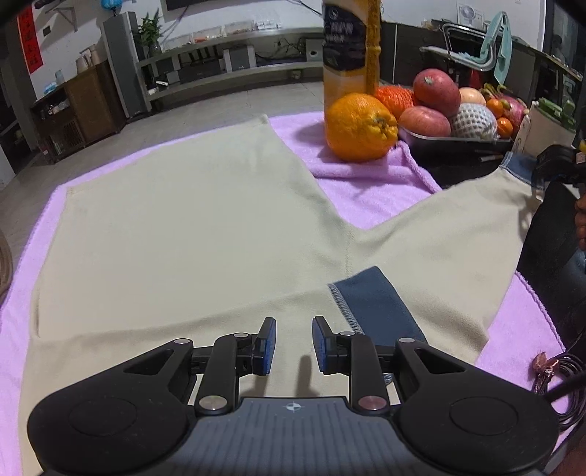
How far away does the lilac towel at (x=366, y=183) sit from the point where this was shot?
329 mm, roughly.
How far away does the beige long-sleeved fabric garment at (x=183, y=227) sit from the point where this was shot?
298 mm, roughly.
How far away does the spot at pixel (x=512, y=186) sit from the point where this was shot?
313 mm, roughly.
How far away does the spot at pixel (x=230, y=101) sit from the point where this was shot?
1736 mm, roughly.
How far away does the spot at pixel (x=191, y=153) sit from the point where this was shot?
409 mm, roughly.
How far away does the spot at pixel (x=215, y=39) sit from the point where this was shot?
1497 mm, roughly.
